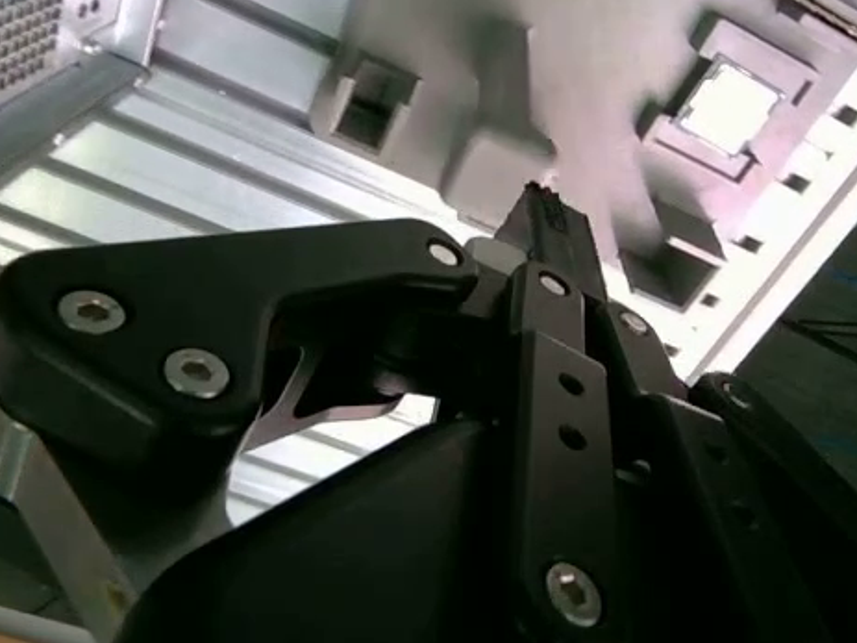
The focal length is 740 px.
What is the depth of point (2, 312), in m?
0.073
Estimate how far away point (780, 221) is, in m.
0.387
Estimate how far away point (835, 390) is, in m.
1.544
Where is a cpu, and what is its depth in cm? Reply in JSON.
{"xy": [728, 104], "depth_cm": 33.3}
